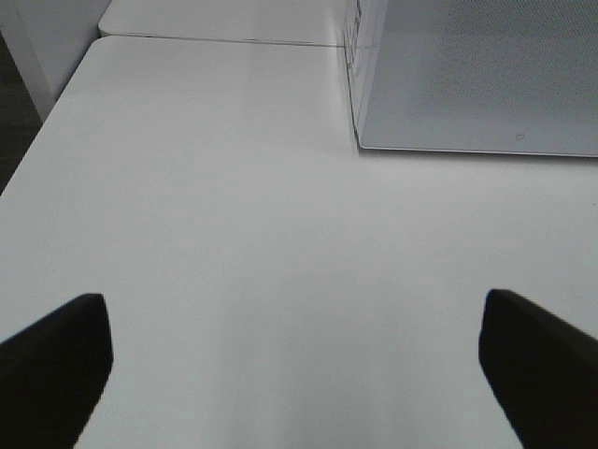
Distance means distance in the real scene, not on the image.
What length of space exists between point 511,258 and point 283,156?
0.252m

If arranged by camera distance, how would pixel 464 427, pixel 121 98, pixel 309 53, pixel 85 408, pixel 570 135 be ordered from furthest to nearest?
pixel 309 53, pixel 121 98, pixel 570 135, pixel 464 427, pixel 85 408

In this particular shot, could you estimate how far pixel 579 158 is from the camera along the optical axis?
0.527m

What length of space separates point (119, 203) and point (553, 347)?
1.411 feet

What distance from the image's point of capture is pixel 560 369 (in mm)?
90

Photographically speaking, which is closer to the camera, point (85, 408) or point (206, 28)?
point (85, 408)

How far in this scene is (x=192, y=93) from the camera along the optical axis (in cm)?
59.0

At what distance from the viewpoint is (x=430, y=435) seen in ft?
1.049

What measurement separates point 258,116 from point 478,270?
305mm

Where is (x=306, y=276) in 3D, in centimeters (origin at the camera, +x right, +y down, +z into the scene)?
(0.9, 6.4, 40.6)

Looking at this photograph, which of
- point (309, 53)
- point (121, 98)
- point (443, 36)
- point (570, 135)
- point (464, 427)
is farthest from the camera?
point (309, 53)

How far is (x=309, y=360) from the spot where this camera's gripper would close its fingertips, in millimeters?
248

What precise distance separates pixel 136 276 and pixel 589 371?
1.214ft

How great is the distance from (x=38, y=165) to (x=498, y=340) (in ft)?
1.643

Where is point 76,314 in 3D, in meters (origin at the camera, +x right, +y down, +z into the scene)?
(-0.049, 0.024, 0.103)

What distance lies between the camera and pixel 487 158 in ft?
1.708

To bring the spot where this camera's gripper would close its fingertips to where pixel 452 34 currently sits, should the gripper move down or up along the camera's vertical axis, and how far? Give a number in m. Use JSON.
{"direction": "up", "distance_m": 0.183}

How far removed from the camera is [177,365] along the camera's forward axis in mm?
346

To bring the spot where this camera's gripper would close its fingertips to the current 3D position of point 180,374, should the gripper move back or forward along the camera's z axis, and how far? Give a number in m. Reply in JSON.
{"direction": "forward", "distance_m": 0.220}

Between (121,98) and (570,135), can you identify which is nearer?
(570,135)

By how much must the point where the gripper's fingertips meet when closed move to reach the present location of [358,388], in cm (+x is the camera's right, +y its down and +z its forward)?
(4.5, 10.3, 21.9)

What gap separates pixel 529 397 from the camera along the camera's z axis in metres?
0.101

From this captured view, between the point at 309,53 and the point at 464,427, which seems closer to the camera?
the point at 464,427

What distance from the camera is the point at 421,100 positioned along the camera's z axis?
1.520 feet

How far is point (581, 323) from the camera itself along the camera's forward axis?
15.26 inches

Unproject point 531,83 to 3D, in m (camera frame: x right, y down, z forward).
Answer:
(0.226, -0.116, 0.450)

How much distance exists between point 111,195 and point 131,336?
0.536ft
